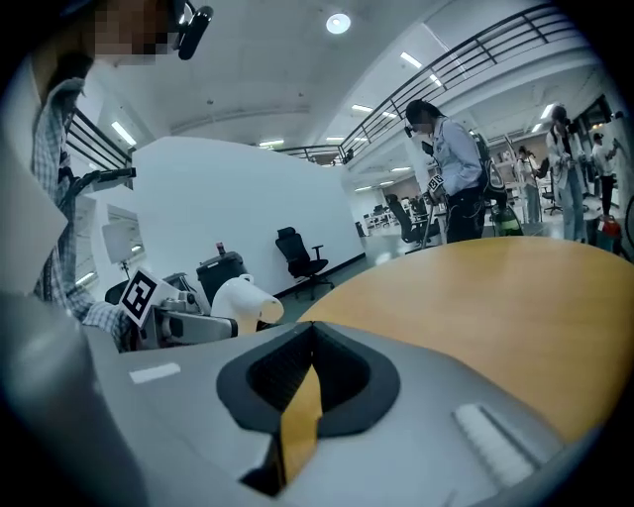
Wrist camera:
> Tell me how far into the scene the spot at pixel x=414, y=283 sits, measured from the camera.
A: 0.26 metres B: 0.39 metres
B
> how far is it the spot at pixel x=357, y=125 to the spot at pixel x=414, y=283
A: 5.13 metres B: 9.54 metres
A
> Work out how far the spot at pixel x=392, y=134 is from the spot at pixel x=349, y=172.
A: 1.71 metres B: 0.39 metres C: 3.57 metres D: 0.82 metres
A
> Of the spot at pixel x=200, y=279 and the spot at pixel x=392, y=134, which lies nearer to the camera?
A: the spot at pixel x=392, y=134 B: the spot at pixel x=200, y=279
B
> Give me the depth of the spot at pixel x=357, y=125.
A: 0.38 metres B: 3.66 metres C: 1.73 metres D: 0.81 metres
B
